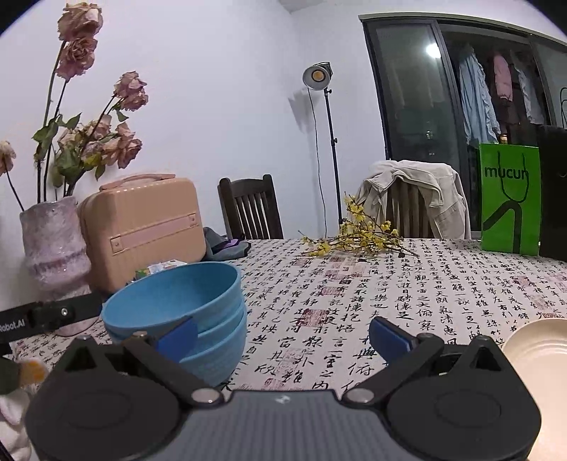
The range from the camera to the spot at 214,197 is 103.1 centimetres.
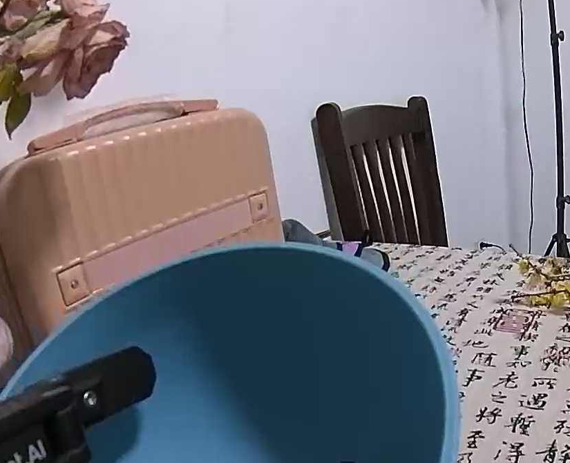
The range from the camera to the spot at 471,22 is 157.0 centimetres.
